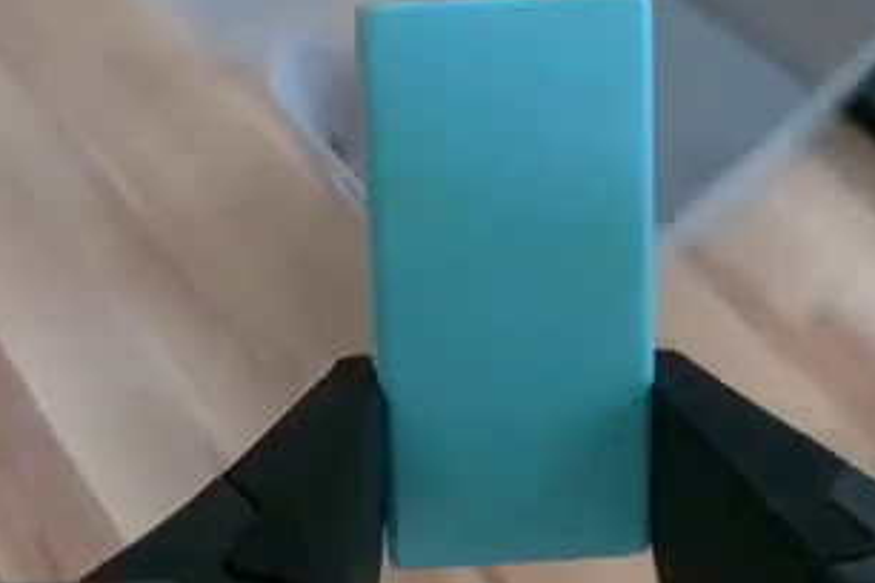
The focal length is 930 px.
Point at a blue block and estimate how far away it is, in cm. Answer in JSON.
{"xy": [504, 78], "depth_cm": 9.5}
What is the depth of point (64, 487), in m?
0.336
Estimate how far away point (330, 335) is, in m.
0.357
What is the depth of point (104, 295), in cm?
37.1
